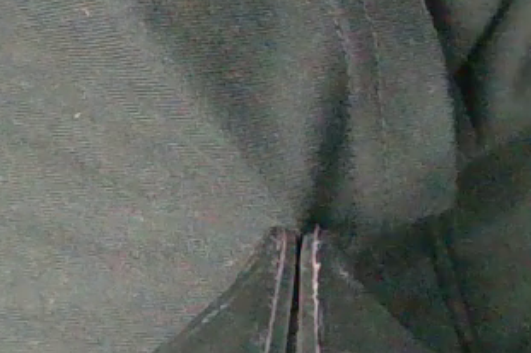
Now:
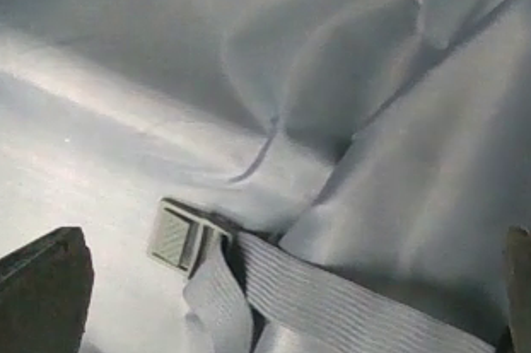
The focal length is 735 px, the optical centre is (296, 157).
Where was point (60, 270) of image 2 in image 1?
on the gripper
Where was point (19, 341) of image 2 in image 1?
on the gripper
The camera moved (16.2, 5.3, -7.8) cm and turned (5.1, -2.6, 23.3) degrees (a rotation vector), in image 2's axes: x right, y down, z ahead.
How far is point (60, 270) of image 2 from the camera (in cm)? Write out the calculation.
In image 1: it moves with the camera, so can't triangulate
Estimated depth ≈ 13.0 cm
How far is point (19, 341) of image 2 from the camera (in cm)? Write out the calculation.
In image 1: it moves with the camera, so can't triangulate
Estimated depth ≈ 11.1 cm
